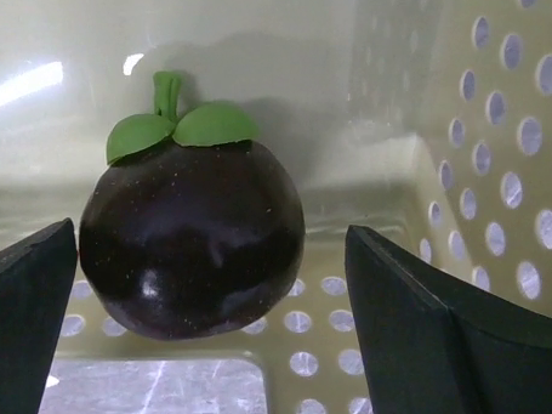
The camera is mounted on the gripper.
Which side of the image would the basket near x=462, y=32 move toward on its way to the dark maroon ball, the left or the right?
left
In terms of width, is the dark maroon ball larger than 10 centimetres?
No.
Going by the picture alone, is the dark maroon ball up or down from the basket near x=462, y=32? One word.
down
